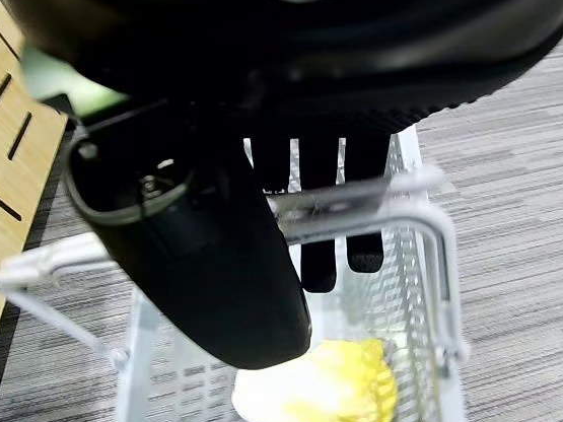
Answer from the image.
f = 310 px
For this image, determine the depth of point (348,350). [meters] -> Approximately 0.365 m.
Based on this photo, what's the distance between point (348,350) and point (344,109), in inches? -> Approximately 14.4 in.
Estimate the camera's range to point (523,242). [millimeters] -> Approximately 693 mm.
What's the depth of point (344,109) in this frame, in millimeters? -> Approximately 64 mm.
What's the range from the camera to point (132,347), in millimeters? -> Approximately 233 mm.
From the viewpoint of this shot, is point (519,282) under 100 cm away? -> Yes.
